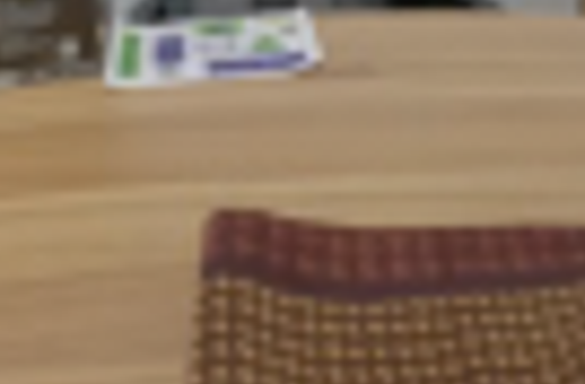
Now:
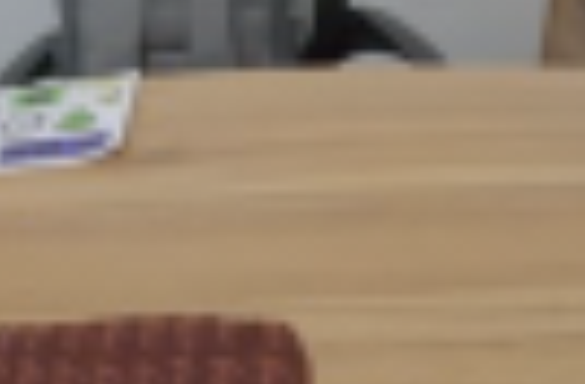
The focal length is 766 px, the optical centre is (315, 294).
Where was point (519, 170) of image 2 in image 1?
out of view
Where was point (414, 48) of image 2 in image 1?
[486, 6]
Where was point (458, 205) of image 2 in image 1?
out of view
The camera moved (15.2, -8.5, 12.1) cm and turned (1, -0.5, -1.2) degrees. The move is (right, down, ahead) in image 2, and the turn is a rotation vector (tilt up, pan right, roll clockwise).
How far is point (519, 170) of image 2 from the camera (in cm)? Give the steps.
Match in image 1: out of view, so can't triangulate
Estimated depth ≈ 52.5 cm
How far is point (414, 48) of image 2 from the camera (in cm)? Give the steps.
Match in image 1: (486, 6)
Lens distortion: too large to triangulate
Estimated depth ≈ 99.7 cm
